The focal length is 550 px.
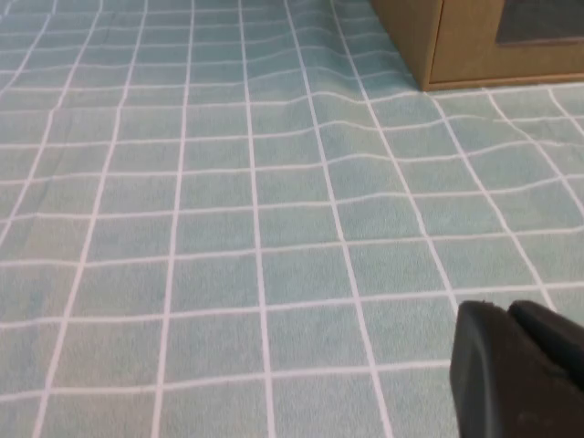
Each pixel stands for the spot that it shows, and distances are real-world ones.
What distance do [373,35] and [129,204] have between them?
28.7 cm

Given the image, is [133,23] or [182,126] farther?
[133,23]

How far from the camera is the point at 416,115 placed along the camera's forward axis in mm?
399

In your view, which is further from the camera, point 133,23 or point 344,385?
point 133,23

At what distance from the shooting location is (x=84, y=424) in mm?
226

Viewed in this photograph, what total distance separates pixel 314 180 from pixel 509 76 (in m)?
0.189

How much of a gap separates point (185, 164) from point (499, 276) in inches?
7.89

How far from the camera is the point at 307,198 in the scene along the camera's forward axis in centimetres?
33.3

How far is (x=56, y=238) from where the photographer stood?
307mm

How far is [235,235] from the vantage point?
30.9cm

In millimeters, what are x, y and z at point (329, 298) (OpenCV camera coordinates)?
(21, 36, 275)

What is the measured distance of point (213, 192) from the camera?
1.105 ft

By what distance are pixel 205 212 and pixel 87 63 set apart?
0.222 metres

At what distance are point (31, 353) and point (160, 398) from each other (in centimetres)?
6.5

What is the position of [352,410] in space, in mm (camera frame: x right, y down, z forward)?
(27, 77, 231)

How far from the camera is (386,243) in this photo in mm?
303

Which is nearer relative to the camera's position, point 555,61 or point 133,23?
point 555,61

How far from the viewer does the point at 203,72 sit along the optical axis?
0.450 m

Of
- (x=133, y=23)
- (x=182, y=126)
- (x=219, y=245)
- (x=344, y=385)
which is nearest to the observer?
(x=344, y=385)

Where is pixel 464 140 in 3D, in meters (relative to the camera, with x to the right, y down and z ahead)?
(0.119, -0.057, 0.374)

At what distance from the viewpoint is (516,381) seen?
8.3 centimetres

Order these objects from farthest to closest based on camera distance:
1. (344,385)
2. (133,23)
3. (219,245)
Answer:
1. (133,23)
2. (219,245)
3. (344,385)

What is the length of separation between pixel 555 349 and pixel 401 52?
1.344ft
